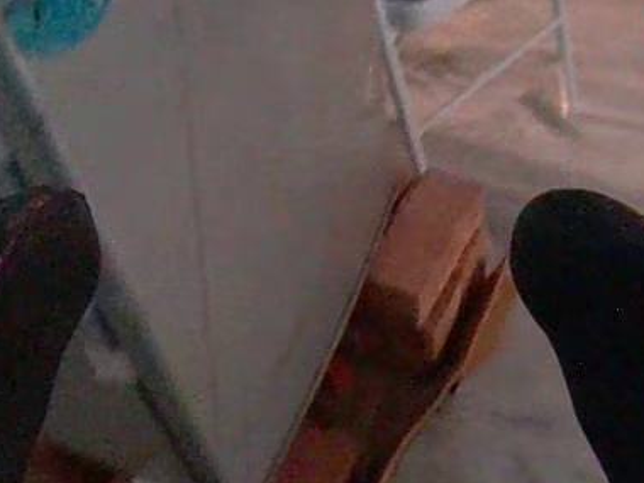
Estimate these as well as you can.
**Distance between the spot at pixel 109,324 and the spot at pixel 246,451 please
Report lengths in cm. Number only.**
23.3

**Ranking the spot at pixel 246,451 and the spot at pixel 404,26 by distance from the camera, which comes out farther?**
spot at pixel 404,26

**Let me know the depth of the spot at pixel 566,170. Report lengths in cm. Number only.**
117.9

